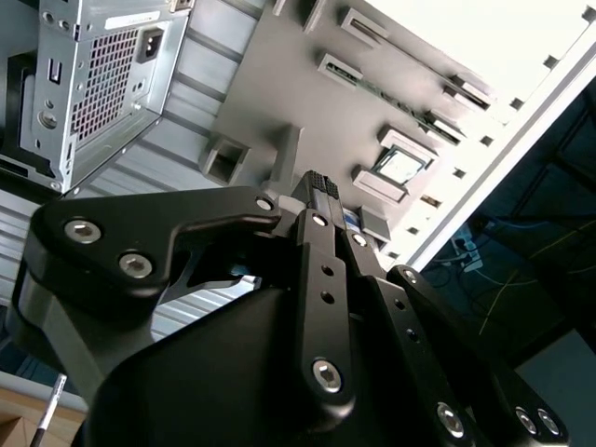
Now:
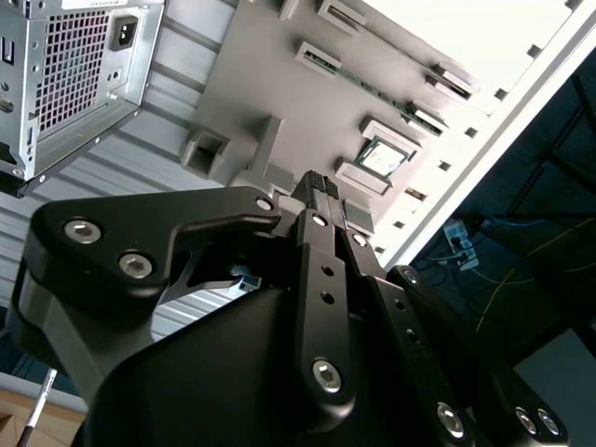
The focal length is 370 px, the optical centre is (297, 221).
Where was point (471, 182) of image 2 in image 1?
[486, 190]
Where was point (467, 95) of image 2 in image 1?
[485, 105]
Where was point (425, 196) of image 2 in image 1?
[439, 203]
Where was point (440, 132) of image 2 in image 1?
[457, 142]
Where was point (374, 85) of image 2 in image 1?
[394, 95]
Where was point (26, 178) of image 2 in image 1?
[63, 191]
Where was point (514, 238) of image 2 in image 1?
[518, 240]
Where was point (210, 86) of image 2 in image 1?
[231, 95]
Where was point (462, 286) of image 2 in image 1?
[466, 287]
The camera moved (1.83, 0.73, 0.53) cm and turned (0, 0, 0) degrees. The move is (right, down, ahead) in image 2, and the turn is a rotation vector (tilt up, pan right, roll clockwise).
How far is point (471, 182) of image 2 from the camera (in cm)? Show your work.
Same point in image 1: (486, 190)
Lens distortion: small
Corrected for the turn = (486, 190) rotated by (0, 0, 0) degrees = (486, 190)
Disparity in x = 486 - 471 = 15 px
Pixels from centre = 486 - 297 = 189 px
Depth = (focal length · move right - pixels from centre · move ahead) / disparity = (370 · 1.83 - 189 · 0.53) / 15 = (677.1 - 100.17) / 15 = 576.93 / 15 = 38.5 cm
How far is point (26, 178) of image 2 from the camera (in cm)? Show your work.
Same point in image 1: (63, 191)
Lens distortion: small
Corrected for the turn = (63, 191) rotated by (0, 0, 0) degrees = (63, 191)
Disparity in x = 63 - 26 = 37 px
Pixels from centre = 63 - 297 = -234 px
Depth = (focal length · move right - pixels from centre · move ahead) / disparity = (370 · 1.83 - (-234) · 0.53) / 37 = (677.1 - (-124.02)) / 37 = 801.12 / 37 = 21.7 cm
